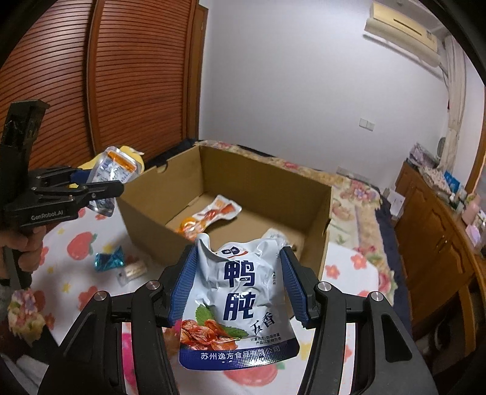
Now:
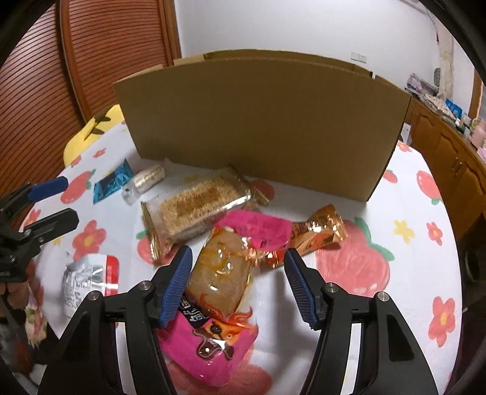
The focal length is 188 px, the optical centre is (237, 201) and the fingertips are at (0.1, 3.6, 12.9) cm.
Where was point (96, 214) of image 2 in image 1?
[97, 280]
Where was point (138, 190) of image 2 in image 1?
[128, 278]
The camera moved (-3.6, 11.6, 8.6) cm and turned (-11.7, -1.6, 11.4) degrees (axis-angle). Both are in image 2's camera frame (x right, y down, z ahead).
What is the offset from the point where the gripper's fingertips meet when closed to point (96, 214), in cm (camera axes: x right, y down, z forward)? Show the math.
In image 1: (97, 280)
Lens distortion: too large to triangulate
Depth ≈ 17.9 cm
Right of the camera ≈ -17.1 cm
Down from the camera ≈ 1.6 cm
From the fingertips = (right, down, depth) - fingertips = (-17.1, 1.6, 17.9) - (0.1, 3.6, 12.9) = (-17.2, -2.0, 5.0) cm
Is that point where the fingertips would close? no
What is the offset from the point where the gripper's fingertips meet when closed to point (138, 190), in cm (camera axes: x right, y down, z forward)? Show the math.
In image 1: (128, 278)
Lens distortion: too large to triangulate
Depth ≈ 18.9 cm
Right of the camera ≈ -11.1 cm
Down from the camera ≈ -1.2 cm
From the fingertips = (right, down, depth) - fingertips = (-11.1, -1.2, 18.9) - (0.1, 3.6, 12.9) = (-11.2, -4.8, 6.0) cm
Is that point where the fingertips would close? no
